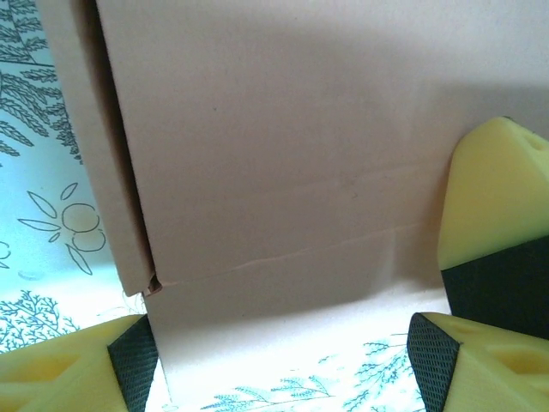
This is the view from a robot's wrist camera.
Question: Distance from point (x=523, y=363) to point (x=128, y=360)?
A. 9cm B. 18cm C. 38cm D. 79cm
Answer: A

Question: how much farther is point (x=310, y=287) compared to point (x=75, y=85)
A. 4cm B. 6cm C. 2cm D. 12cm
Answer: A

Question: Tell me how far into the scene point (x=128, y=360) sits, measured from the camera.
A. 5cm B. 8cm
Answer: B

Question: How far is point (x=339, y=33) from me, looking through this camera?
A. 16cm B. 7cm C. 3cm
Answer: B

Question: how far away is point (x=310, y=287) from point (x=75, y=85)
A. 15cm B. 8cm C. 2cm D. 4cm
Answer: B

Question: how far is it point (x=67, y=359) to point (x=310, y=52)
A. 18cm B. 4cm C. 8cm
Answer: C

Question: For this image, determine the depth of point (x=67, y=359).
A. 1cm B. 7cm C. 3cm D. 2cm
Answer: B

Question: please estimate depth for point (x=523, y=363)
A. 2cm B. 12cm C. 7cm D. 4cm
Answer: C

